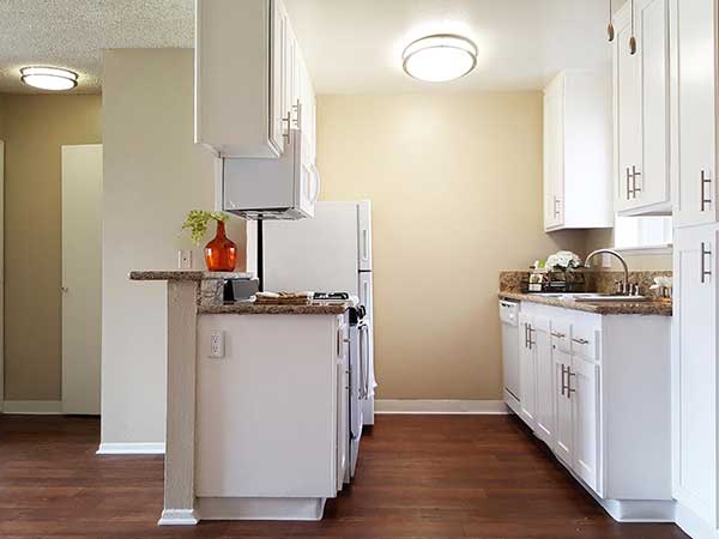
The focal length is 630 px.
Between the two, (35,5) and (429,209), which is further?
(429,209)

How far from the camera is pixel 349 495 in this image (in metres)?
2.96

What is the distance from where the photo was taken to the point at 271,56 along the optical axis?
8.85ft

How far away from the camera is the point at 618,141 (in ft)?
10.2

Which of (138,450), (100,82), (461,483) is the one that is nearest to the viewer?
(461,483)

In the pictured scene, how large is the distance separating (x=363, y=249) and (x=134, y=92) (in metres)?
1.72

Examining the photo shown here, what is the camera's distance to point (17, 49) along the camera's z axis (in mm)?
3966

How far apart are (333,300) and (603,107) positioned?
2.38 metres

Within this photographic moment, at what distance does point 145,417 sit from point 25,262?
1884mm

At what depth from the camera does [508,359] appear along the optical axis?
14.7 feet

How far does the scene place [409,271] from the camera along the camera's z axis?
15.6 ft

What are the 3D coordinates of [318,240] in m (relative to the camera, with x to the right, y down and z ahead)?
(-0.27, -0.19, 4.13)

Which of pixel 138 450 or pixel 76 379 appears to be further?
pixel 76 379

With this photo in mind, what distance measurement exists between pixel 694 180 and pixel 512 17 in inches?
60.7

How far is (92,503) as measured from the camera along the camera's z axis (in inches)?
114

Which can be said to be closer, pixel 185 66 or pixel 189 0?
pixel 189 0

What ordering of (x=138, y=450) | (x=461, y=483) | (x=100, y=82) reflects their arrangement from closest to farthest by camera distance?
(x=461, y=483) < (x=138, y=450) < (x=100, y=82)

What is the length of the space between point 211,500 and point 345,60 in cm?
277

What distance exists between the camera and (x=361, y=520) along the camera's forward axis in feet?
8.74

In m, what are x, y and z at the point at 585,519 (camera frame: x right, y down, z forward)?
(0.96, 1.06, 2.64)

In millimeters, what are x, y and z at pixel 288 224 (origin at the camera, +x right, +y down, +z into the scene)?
(-461, -292, 4094)

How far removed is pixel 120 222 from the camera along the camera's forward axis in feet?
12.7

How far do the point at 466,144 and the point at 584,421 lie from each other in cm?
255
